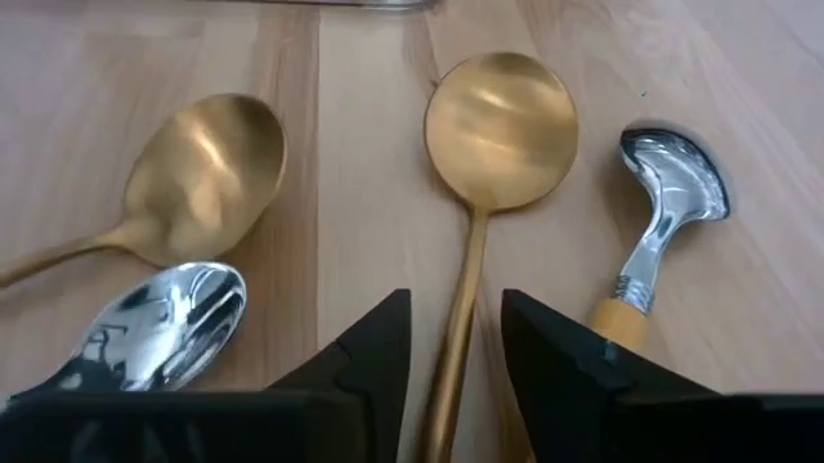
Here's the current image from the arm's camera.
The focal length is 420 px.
> The gold spoon at (500, 115) — how much sideways and how much up or down to line up? Don't use digits.
right: fourteen millimetres; up: forty-five millimetres
> The silver spoon at (169, 320): left or right of the hand?
left
> how far ahead of the gripper tips is the orange-handled spoon at (670, 193) along its axis
Don't use digits.
twenty-three millimetres
> How do I reposition the tool tip sideways and up or down so it's aimed at the orange-handled spoon at (670, 193)? Don't use digits.
right: sixty-five millimetres; up: twenty-three millimetres
> If the end effector travels 10 millimetres straight along where it's pointed, does it stop short of the gold spoon at (500, 115)?
yes
